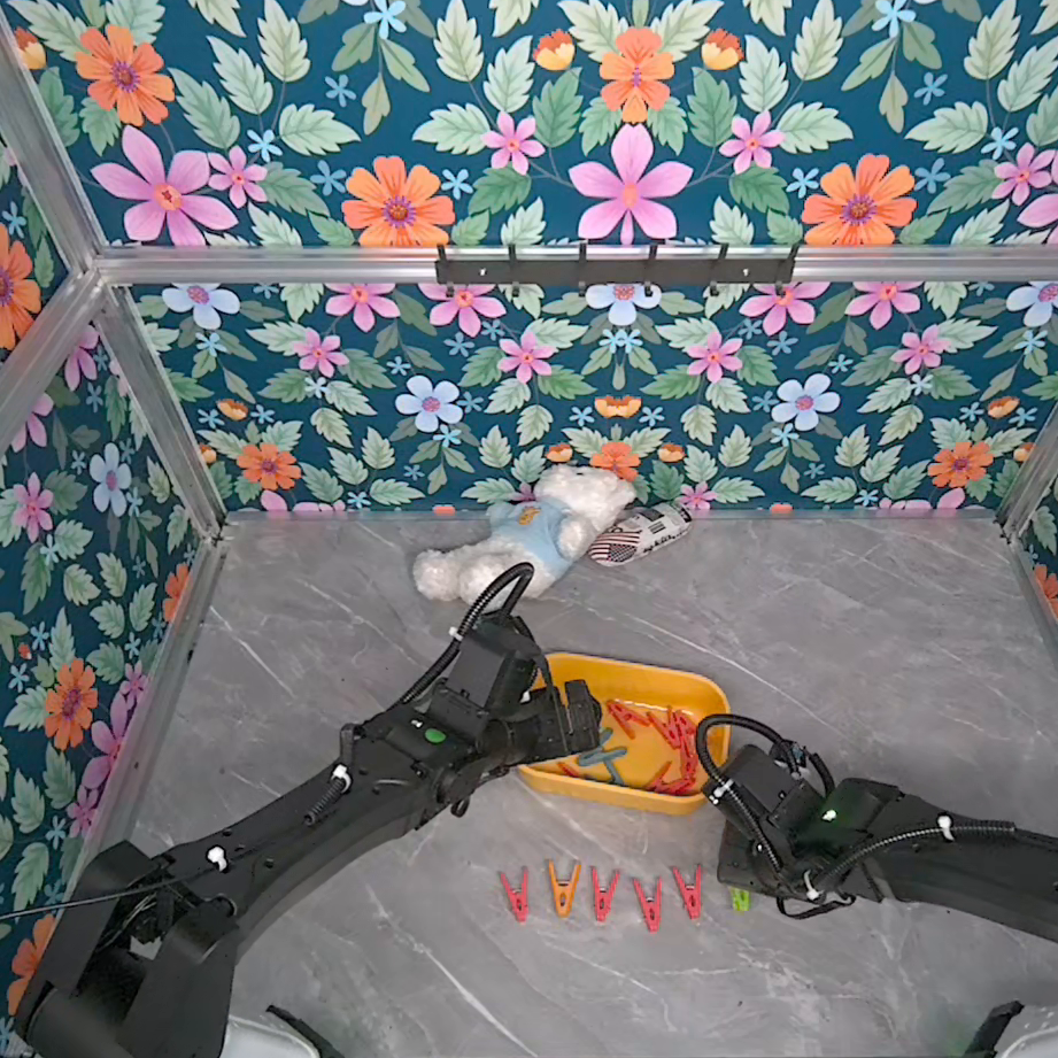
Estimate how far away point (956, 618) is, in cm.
111.4
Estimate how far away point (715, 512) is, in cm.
126.1
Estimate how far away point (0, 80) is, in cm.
79.2
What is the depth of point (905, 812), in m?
0.607
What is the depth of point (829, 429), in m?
1.159
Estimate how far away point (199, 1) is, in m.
0.763
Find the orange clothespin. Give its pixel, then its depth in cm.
(563, 889), 87.4 cm
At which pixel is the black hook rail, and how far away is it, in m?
(582, 271), 0.939 m
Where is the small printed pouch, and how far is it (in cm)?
(636, 533), 116.2 cm
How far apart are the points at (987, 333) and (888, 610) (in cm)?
36.5
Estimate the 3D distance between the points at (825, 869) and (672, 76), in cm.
73.3
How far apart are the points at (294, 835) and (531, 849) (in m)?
0.449
